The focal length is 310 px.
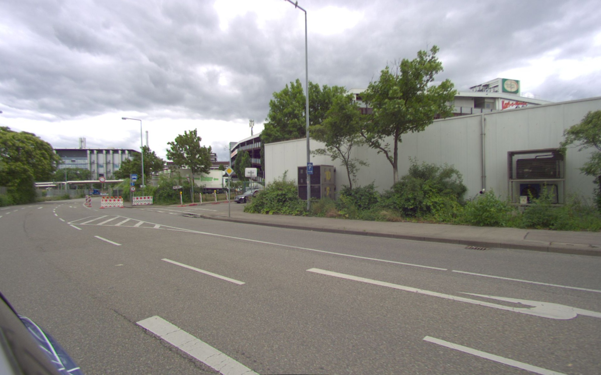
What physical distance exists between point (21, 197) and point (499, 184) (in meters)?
64.3

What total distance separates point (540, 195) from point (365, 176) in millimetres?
8011

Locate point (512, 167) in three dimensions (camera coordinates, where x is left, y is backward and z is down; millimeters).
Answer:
(-9318, -13430, -775)

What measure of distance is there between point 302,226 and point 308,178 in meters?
4.59

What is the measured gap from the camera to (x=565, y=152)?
11978mm

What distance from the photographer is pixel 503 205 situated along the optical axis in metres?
10.9

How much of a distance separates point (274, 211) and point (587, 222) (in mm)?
13939

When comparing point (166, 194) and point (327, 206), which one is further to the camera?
point (166, 194)

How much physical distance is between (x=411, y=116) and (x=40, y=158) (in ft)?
196

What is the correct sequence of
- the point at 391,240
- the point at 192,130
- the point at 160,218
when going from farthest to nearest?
the point at 192,130
the point at 160,218
the point at 391,240

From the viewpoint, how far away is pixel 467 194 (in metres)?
14.6

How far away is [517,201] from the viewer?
38.1 feet

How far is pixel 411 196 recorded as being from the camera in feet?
43.3

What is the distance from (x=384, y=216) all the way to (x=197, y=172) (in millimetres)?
34183

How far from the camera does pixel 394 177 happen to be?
1490 cm

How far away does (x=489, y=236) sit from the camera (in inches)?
351

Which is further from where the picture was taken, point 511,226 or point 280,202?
point 280,202

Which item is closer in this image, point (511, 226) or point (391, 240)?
point (391, 240)

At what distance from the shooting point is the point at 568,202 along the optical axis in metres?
12.0

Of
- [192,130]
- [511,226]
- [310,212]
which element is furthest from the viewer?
[192,130]

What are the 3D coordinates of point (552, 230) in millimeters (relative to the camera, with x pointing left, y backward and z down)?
(-7808, -9500, 1291)

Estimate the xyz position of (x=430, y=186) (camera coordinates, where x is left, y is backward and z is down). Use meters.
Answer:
(-5.86, -13.55, 0.00)

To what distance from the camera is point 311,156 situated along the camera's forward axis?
802 inches
